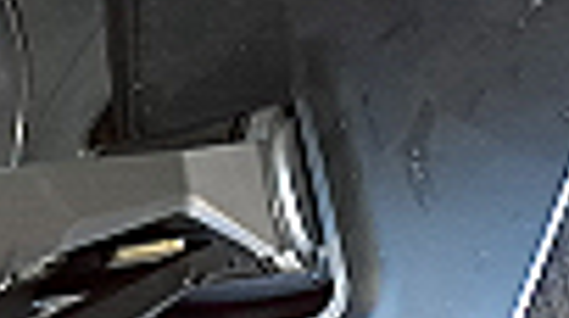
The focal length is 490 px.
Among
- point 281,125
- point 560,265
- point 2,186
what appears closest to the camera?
point 2,186

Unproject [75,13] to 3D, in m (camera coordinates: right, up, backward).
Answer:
(-0.220, 0.152, -0.487)

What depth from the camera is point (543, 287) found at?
643mm

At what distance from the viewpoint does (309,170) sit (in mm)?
370

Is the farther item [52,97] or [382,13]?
[52,97]

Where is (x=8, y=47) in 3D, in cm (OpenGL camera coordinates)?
(-30.4, 12.3, -50.7)

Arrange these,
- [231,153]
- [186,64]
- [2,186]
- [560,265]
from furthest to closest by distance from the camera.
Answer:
[560,265] → [186,64] → [231,153] → [2,186]

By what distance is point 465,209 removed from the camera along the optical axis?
373mm

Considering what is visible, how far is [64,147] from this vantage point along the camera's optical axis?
18.80 inches

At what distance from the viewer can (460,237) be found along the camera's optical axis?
373 millimetres

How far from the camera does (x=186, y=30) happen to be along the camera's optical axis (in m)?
0.482

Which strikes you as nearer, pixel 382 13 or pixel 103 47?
pixel 382 13

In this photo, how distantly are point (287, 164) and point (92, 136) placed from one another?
9.24 inches

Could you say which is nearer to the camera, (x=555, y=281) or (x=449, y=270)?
(x=449, y=270)

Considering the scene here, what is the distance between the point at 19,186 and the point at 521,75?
34.5 centimetres

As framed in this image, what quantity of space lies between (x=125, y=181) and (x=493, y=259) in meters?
0.280

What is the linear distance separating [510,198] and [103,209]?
294 millimetres

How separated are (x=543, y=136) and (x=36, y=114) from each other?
466mm

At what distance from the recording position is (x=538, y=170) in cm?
36.1

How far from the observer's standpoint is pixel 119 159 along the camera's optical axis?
0.199 m

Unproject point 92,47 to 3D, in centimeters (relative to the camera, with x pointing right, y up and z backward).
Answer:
(-19.7, 11.4, -47.8)

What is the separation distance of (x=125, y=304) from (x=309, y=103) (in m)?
0.216

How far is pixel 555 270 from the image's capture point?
2.098 feet
